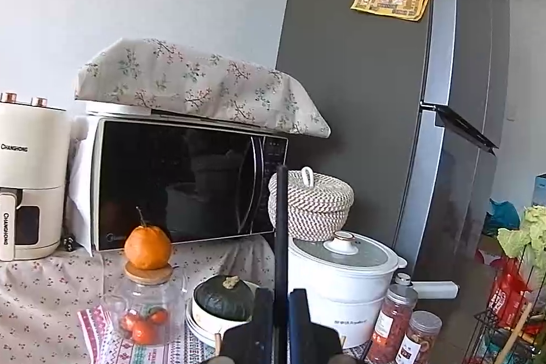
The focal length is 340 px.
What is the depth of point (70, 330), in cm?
57.4
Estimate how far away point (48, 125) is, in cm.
48.6
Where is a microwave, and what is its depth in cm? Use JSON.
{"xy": [195, 181], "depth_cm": 66.9}
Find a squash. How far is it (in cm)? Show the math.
Position in the image: (226, 297)
Edges: (220, 318), (226, 275)
Size in the image = sqrt((226 - 220)**2 + (318 - 275)**2) = 43 px
Physical size ~ 7.4 cm
Distance from the camera = focal length * physical size / size in the image = 340 * 7.4 / 43 = 58.5 cm
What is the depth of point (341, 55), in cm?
87.7
